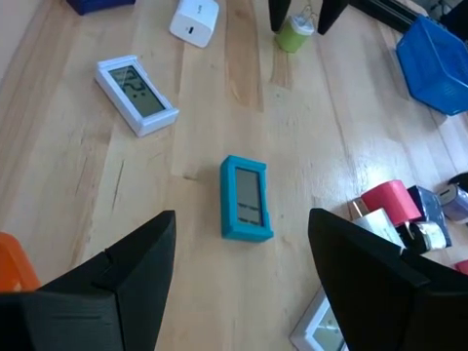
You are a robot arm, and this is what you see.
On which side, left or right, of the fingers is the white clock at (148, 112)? left
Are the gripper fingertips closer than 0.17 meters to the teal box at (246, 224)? yes
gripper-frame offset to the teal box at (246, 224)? right by 0.008 meters, then down by 0.060 meters, then forward by 0.106 meters
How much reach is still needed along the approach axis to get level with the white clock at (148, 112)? around 0.142 meters
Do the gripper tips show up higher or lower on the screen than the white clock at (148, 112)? lower
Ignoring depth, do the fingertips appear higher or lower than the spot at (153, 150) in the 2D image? lower
